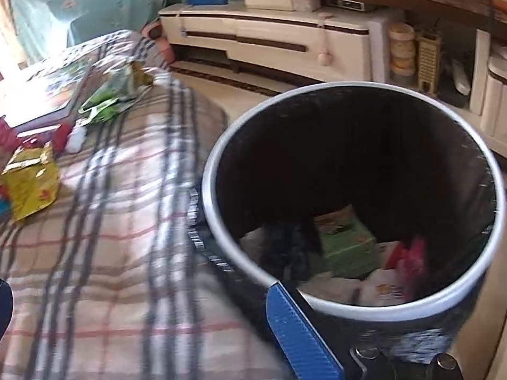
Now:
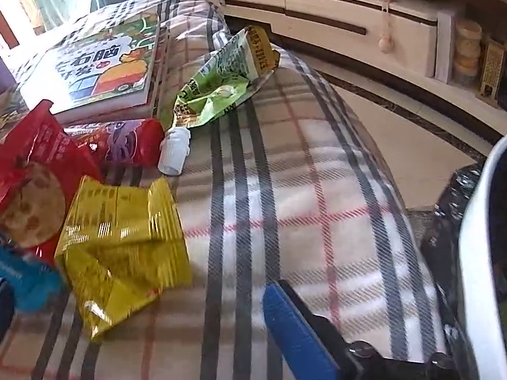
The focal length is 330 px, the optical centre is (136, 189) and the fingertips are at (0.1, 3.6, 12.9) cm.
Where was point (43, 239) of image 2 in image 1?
[1, 183]
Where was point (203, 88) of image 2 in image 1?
[98, 103]
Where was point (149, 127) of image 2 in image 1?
[62, 127]
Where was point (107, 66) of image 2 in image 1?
[51, 95]
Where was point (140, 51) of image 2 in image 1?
[72, 84]
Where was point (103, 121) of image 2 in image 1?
[43, 128]
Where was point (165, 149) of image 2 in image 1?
[69, 139]
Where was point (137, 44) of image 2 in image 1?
[72, 79]
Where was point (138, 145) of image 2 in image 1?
[55, 138]
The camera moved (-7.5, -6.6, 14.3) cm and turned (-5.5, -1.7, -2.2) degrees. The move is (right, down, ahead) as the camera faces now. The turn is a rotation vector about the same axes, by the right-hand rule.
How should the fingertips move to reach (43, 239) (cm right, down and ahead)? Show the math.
In image 1: (1, 183)
Lens distortion: small
Without the rotation = (1, 183) rotated by (5.5, 1.7, 2.2) degrees = (12, 146)
Parallax in y = 146 - 239 = -93 px
Pixels from centre = 146 - 189 = -43 px
Depth = (focal length * move down - pixels from centre * move ahead) / parallax = (330 * (-6.6) - (-43) * 14.3) / (-93) = (-2178 - (-614.9)) / (-93) = -1563.1 / (-93) = 16.8 cm
Right of the camera ~ -4.9 cm
Down from the camera ~ 2.6 cm
From the fingertips = (right, down, depth) - fingertips = (-4.9, 2.6, 16.8) - (0.1, 3.6, 12.9) = (-5.0, -1.0, 3.9) cm
Between the fingers? no
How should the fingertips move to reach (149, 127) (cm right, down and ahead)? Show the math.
In image 1: (62, 127)
Lens distortion: small
Without the rotation = (62, 127) rotated by (5.5, 1.7, 2.2) degrees = (74, 91)
Parallax in x = 74 - 149 = -75 px
Pixels from centre = 74 - 136 = -62 px
Depth = (focal length * move right - pixels from centre * move ahead) / parallax = (330 * (-7.5) - (-62) * 14.3) / (-75) = (-2475 - (-886.6)) / (-75) = -1588.4 / (-75) = 21.2 cm
Right of the camera = (x - centre x) * depth / focal length = (149 - 136) * 21.2 / 330 = 0.8 cm
Down from the camera = (y - centre y) * depth / focal length = (127 - 189) * 21.2 / 330 = -4.0 cm
From the fingertips = (right, down, depth) - fingertips = (0.8, -4.0, 21.2) - (0.1, 3.6, 12.9) = (0.7, -7.6, 8.3) cm
Between the fingers? no
